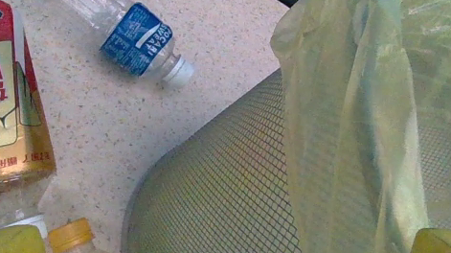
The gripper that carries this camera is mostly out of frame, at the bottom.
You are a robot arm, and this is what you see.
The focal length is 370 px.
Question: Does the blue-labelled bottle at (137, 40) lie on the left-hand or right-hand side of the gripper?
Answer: Left

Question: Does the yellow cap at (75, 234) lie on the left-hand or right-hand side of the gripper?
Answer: Left

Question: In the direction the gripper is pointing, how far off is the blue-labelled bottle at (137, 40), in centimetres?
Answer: About 27.6 centimetres

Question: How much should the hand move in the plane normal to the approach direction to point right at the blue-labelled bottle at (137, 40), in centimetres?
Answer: Left: 8.6 centimetres, then down: 3.0 centimetres

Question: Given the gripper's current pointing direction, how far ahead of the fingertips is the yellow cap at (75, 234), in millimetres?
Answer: About 133 millimetres

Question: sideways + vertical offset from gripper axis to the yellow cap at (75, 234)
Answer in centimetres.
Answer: Left: 11.2 centimetres, then down: 13.4 centimetres

